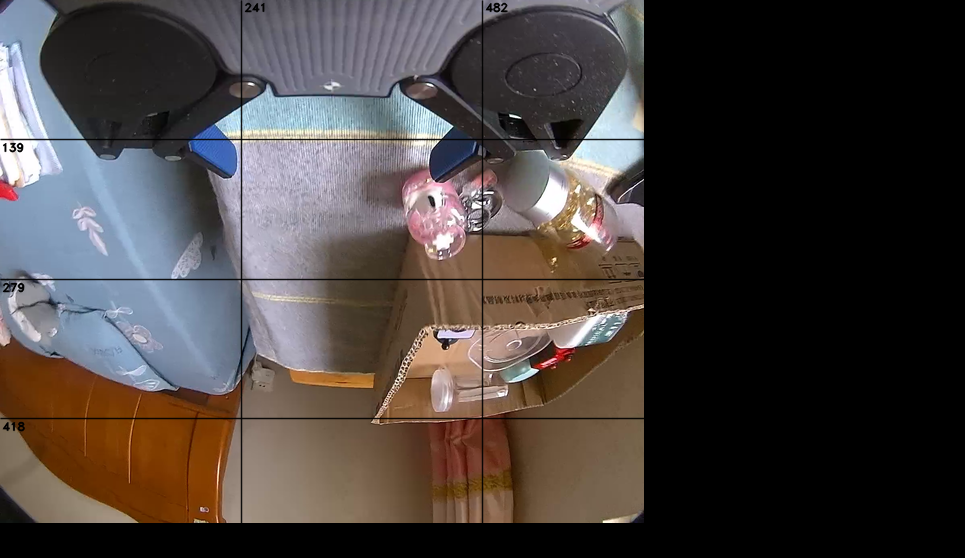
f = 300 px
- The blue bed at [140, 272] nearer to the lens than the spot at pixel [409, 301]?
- No
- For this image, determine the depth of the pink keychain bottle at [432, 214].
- 147 millimetres
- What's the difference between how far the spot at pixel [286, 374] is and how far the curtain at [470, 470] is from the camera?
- 562 millimetres
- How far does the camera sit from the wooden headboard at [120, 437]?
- 717 millimetres
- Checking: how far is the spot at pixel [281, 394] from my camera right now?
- 1076 millimetres
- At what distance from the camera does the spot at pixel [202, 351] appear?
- 678 millimetres
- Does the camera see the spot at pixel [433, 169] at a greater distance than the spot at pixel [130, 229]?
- No
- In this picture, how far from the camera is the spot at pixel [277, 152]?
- 170 millimetres
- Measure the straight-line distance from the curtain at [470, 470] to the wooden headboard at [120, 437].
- 1165 millimetres
